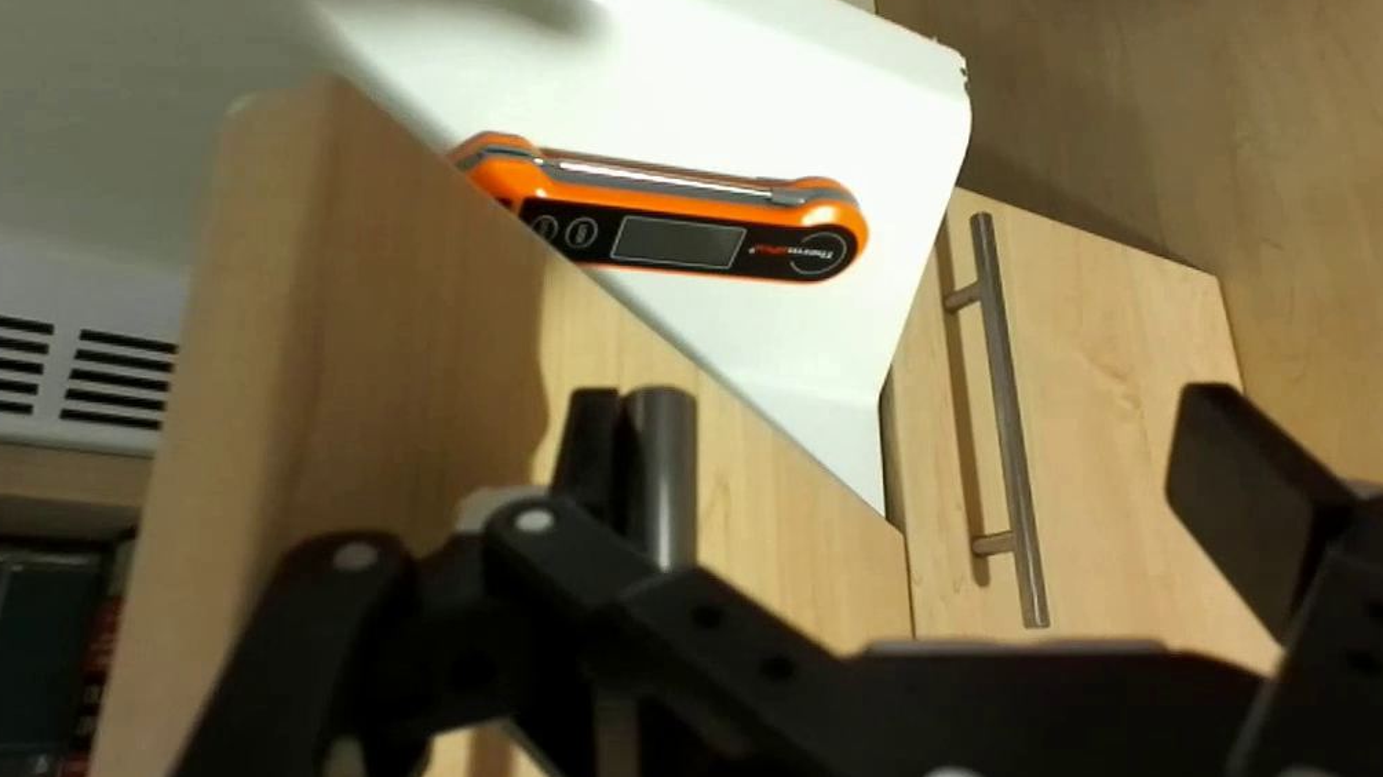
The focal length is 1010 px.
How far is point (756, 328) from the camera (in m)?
0.436
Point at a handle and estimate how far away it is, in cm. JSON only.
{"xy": [1017, 542], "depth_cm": 46.5}
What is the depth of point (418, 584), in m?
0.111
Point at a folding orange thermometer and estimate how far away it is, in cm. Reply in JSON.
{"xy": [626, 214], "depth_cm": 34.3}
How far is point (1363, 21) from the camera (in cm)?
64.8
